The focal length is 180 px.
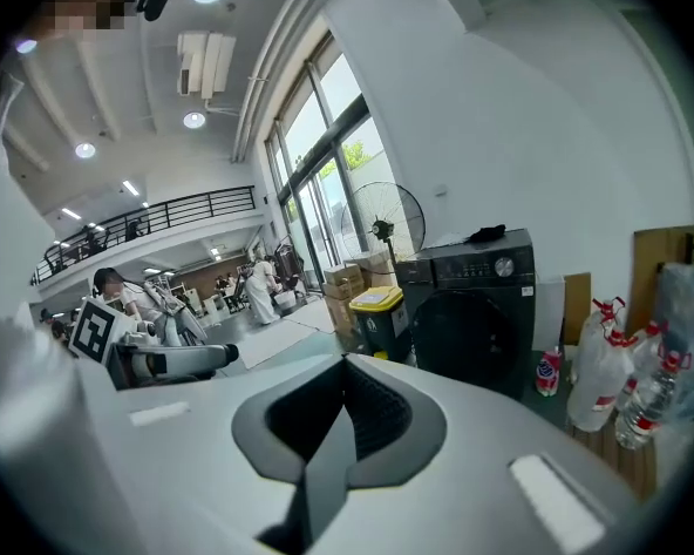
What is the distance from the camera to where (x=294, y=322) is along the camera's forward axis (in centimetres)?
288.8

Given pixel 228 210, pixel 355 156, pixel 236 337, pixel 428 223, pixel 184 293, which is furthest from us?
pixel 184 293

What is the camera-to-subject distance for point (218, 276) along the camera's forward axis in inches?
267.37

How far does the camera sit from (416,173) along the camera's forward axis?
1.346 m

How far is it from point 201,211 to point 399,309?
5.763 meters

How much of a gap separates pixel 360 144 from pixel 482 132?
5.365 ft

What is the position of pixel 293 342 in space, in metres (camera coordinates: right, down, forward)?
(-0.697, 0.849, 2.209)

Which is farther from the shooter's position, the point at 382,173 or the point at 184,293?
the point at 184,293

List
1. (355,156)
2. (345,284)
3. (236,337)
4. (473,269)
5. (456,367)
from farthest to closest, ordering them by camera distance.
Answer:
(236,337)
(355,156)
(345,284)
(456,367)
(473,269)

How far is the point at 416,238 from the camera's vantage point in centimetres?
137.0

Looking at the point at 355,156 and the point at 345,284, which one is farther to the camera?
the point at 355,156

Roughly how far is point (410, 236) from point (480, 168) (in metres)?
0.794

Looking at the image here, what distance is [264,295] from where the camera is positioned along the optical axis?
310.7 cm

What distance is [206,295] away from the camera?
6.470m

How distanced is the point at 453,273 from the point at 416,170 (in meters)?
1.153

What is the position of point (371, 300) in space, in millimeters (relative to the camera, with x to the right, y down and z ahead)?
(182, 178, 1334)

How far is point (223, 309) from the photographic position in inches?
248.40

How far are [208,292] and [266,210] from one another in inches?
194.01

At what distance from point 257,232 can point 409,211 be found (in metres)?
6.032

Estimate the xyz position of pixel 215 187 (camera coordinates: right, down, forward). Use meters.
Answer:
(-3.973, -2.690, 4.234)

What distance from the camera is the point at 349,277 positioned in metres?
1.819

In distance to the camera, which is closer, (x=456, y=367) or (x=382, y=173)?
(x=456, y=367)

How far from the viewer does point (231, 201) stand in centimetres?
459.6
